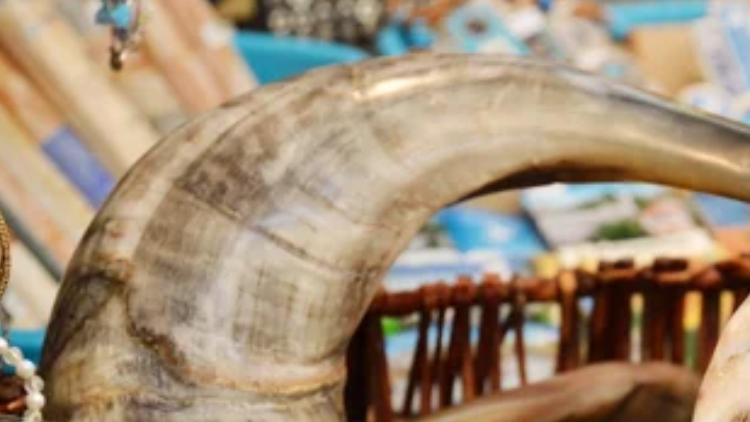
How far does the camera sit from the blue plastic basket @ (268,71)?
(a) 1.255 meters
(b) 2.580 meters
(a) 1.255 meters
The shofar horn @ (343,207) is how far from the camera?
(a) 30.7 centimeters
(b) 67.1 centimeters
(b) 67.1 centimeters
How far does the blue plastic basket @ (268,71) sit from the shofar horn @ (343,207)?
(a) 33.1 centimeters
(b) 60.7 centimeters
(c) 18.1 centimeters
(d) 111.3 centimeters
(b) 60.7 centimeters
